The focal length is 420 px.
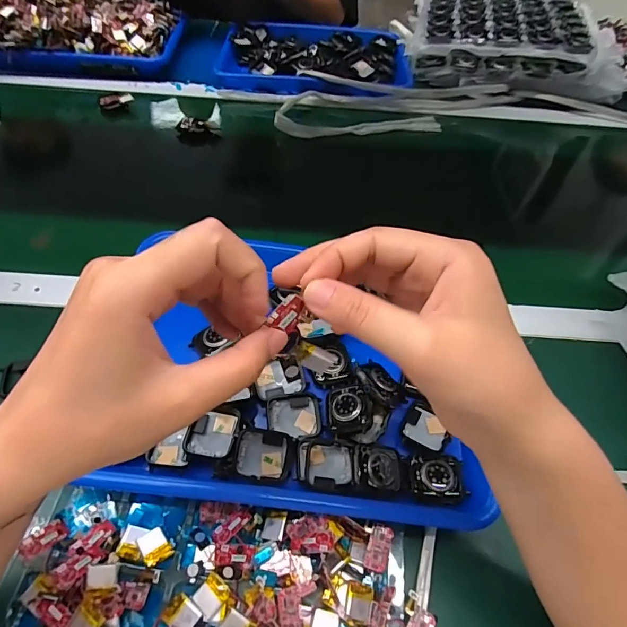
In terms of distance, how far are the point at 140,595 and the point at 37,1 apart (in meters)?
0.866

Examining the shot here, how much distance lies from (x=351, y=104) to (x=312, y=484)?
0.609 metres

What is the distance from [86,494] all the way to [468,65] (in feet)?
2.624

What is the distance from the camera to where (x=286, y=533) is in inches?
11.50

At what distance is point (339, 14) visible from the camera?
91.9 cm

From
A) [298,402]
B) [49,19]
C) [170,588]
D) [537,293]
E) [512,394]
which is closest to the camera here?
[512,394]

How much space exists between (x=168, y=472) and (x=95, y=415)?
7.14 inches

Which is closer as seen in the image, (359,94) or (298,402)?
(298,402)

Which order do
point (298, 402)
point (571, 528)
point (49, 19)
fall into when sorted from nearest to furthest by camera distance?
point (571, 528), point (298, 402), point (49, 19)

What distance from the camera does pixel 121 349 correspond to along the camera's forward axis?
0.145 m

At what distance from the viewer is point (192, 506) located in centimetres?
30.7

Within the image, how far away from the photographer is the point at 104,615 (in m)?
0.265

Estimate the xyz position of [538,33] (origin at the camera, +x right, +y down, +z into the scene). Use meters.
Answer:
(0.373, -0.466, 0.702)

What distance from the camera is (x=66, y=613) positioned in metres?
0.266

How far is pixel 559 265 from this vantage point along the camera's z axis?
0.586m

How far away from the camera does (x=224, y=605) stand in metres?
0.274

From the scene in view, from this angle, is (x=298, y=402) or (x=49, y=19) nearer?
(x=298, y=402)

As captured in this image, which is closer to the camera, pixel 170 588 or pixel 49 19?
pixel 170 588

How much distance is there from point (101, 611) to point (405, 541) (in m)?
0.207

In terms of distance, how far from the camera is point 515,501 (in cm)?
20.7

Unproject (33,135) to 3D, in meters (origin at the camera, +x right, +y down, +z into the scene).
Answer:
(-0.832, -0.529, 1.256)

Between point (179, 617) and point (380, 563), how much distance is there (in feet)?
0.439

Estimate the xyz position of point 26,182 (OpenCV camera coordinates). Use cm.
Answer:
(-94.0, -43.0, 138.2)
